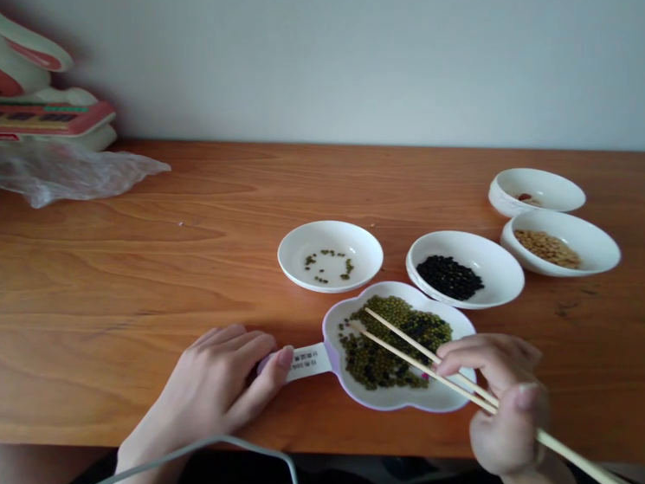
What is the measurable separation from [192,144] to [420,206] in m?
0.49

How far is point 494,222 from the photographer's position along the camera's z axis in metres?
0.42

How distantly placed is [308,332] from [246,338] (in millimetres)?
77

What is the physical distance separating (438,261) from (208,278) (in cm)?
29.1

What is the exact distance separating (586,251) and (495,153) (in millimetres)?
326

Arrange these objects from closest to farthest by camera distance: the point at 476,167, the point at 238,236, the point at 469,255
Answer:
the point at 469,255
the point at 238,236
the point at 476,167

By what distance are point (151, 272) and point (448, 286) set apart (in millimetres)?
368

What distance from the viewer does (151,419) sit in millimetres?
219

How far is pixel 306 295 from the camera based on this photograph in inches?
12.95

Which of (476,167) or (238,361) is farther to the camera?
(476,167)

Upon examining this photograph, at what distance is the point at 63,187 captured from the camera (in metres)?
0.41

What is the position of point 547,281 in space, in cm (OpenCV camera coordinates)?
(28.1, 6.5, 34.6)

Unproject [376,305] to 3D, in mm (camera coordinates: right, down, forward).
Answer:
(61, 95, 311)

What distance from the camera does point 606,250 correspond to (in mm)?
319

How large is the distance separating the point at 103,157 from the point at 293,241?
1.268ft

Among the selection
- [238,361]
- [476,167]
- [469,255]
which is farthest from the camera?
[476,167]

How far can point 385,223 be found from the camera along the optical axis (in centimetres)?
40.5

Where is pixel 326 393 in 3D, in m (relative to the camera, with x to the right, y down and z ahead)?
(0.003, 0.189, 0.262)

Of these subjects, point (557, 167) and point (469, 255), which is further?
point (557, 167)

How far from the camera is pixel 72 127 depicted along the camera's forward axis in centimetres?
40.4

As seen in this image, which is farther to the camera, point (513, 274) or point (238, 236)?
point (238, 236)

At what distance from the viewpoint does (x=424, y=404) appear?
9.00 inches

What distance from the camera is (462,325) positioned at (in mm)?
277
